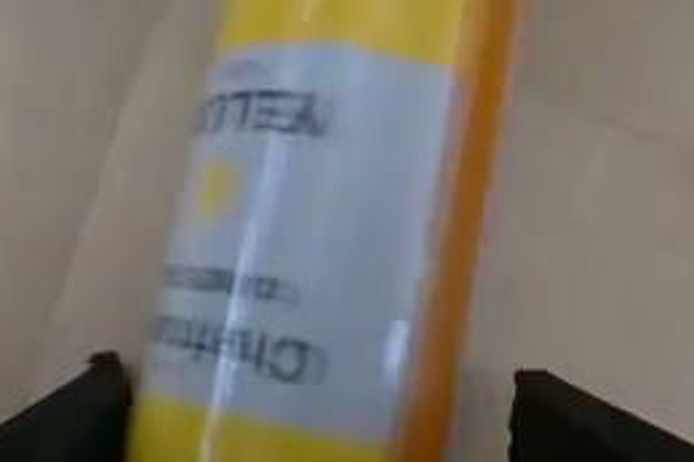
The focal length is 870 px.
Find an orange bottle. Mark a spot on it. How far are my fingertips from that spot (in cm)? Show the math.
Where the fingertips would meet: at (315, 405), depth ≈ 11.0 cm
Orange bottle: at (308, 220), depth ≈ 8.2 cm
Forward = object depth − fingertip depth = 8.2 − 11.0 = -2.8 cm
Right of the fingertips ≈ -0.3 cm
Down from the fingertips ≈ -2.2 cm
Distance = √(forward² + right² + down²) = √((-2.8)² + (-0.3)² + (-2.2)²) = 3.6 cm
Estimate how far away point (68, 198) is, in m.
0.113
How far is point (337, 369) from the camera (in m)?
0.081
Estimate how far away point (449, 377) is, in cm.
8.7
